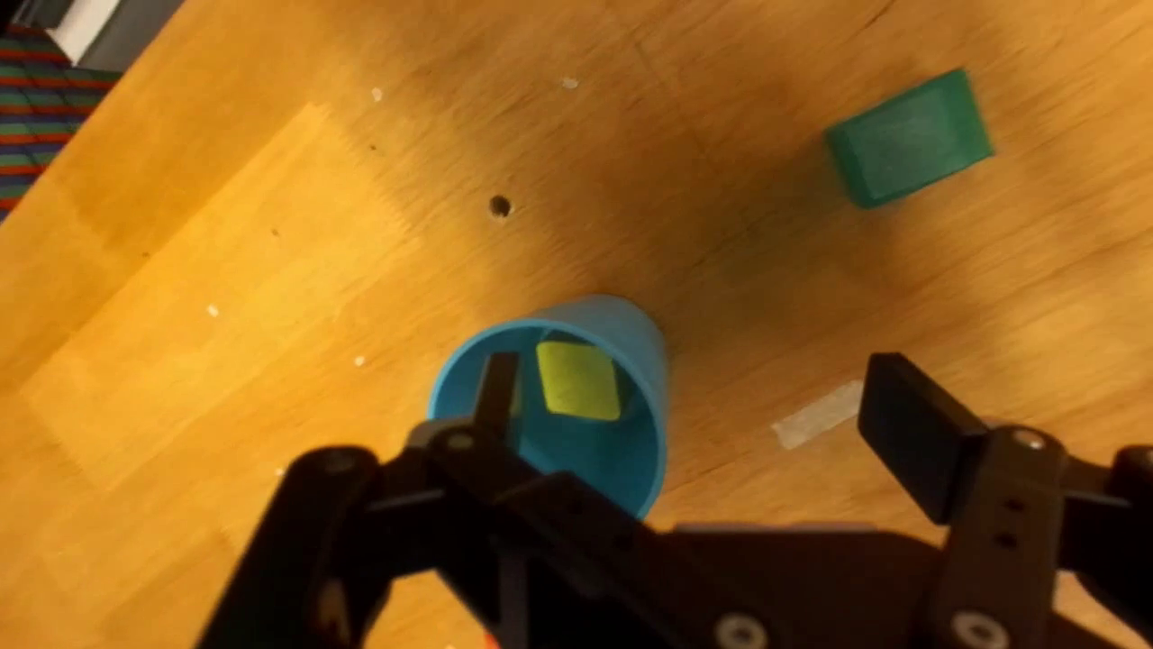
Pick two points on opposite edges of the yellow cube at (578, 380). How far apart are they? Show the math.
Real size ≈ 3.1 cm
Endpoints: (540, 380), (618, 380)
Size in the image = 618 - 540 = 78 px
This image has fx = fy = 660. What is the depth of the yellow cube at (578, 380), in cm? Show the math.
Depth = focal length · real size / size in the image = 660 · 3.1 / 78 = 26.2 cm
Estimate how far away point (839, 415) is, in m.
0.259
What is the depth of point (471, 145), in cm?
26.7
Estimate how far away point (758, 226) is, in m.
0.247
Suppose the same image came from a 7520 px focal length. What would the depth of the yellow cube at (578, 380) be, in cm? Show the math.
Depth = focal length · real size / size in the image = 7520 · 3.1 / 78 = 298.9 cm
